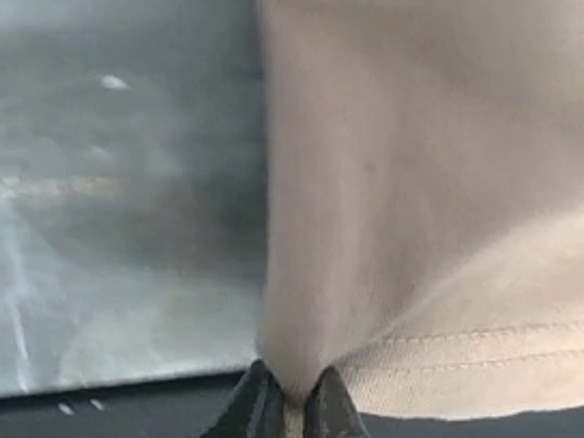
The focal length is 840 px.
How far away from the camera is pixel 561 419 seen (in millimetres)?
232

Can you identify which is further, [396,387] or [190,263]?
[396,387]

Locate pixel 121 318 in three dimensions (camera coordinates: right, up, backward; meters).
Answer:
(-0.032, -0.019, -0.158)

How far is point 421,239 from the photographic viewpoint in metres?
0.146

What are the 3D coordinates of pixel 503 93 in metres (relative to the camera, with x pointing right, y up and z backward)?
(0.033, 0.019, -0.131)

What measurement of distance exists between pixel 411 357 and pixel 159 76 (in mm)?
86

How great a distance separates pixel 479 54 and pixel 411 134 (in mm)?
16

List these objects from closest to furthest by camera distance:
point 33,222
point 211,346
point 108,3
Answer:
point 108,3
point 33,222
point 211,346

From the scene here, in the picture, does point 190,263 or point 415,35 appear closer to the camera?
point 415,35

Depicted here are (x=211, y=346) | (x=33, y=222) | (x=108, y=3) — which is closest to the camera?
(x=108, y=3)

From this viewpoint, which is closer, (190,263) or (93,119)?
(93,119)

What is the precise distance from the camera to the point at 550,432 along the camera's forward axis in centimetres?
23.7

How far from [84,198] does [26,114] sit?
1.9 centimetres

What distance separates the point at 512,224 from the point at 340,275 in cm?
3.2

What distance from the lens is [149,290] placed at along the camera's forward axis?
153 millimetres

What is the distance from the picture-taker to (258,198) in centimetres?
13.9

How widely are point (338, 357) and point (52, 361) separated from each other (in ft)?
0.183

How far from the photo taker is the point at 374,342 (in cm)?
16.5

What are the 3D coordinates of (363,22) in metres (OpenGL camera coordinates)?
(0.010, 0.026, -0.116)

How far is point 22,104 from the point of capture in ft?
0.377

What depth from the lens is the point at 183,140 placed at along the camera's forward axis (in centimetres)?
12.6

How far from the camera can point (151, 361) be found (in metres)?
0.172
